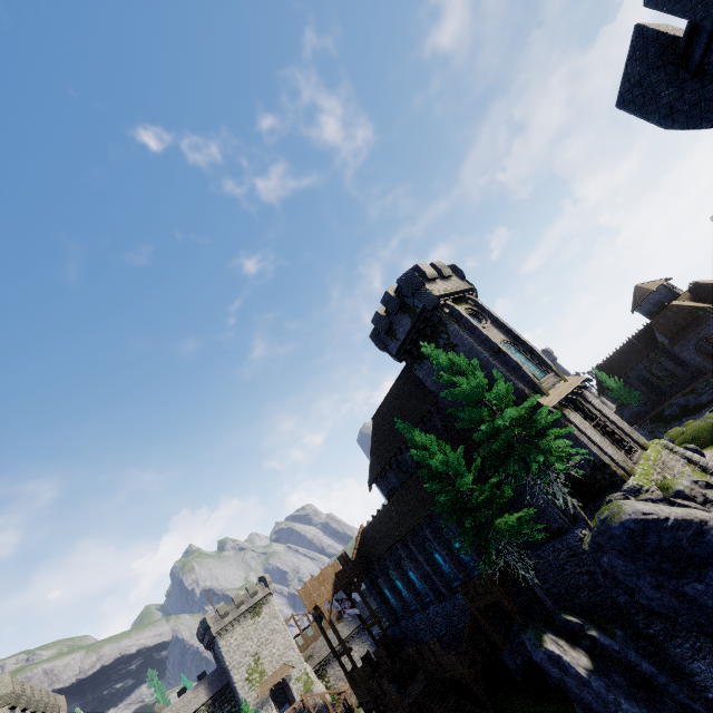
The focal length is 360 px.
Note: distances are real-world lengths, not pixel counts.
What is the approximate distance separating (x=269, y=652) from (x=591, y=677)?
182 ft

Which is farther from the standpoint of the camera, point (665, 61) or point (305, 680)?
point (305, 680)

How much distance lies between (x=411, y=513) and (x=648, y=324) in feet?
157

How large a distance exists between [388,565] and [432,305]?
26.2 m

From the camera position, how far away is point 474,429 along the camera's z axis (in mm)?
25297

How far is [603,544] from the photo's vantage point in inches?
669

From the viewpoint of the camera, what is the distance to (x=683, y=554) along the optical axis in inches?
615

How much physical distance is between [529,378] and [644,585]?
12336 millimetres

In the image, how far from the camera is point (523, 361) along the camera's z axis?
26578mm

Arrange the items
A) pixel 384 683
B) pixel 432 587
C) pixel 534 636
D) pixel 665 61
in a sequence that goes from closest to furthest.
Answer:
1. pixel 665 61
2. pixel 534 636
3. pixel 384 683
4. pixel 432 587

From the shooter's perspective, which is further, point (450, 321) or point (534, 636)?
point (450, 321)

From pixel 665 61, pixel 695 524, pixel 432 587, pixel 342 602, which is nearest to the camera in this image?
pixel 665 61

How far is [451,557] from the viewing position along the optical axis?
28547 mm

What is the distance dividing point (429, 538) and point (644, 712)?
49.8 ft

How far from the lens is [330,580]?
3459 cm

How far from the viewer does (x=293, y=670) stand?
55156mm

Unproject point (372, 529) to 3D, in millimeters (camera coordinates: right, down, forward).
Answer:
(1720, 18450, 37969)

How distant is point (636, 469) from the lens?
21547 mm

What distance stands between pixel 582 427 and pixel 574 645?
38.3ft

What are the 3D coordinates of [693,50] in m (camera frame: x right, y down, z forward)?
(5.93, -5.38, 6.28)

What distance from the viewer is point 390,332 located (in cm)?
3108

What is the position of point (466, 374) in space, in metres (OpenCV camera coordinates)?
(6.44, 1.08, 20.94)

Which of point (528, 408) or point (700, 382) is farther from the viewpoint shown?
point (700, 382)
